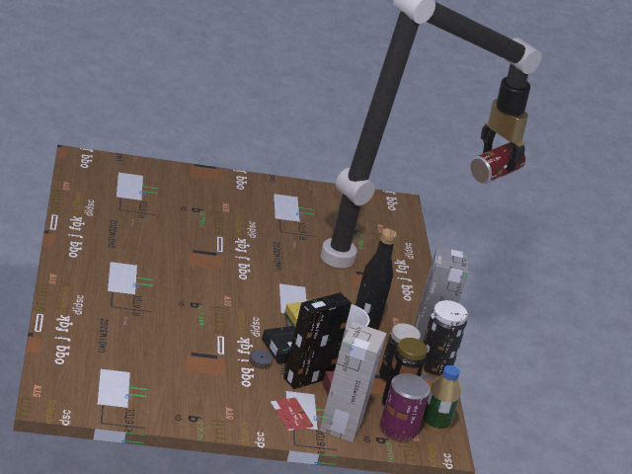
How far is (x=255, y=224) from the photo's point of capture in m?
3.54

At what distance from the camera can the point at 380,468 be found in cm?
296.5

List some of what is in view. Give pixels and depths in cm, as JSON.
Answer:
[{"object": "box", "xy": [278, 342], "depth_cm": 315.0}]

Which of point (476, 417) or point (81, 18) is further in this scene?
point (81, 18)

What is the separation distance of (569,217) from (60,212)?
2618 millimetres

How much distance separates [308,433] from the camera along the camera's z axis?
2.98 metres

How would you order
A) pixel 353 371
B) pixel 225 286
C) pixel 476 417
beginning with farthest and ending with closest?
pixel 476 417
pixel 225 286
pixel 353 371

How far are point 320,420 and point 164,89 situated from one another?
2.98m

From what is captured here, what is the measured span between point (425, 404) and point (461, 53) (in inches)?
147.69

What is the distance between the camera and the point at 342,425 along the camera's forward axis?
9.732 feet

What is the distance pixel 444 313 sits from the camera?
3143mm

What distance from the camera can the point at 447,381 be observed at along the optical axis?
9.834 ft

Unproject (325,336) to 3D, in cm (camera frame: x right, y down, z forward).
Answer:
(1.8, 18.8, 304.1)

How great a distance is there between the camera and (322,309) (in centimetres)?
299.4

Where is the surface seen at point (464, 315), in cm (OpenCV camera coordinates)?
(29.2, 15.4, 315.1)

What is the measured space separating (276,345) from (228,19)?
3.44 metres

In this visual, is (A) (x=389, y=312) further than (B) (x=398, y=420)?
Yes

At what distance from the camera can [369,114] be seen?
328.8cm
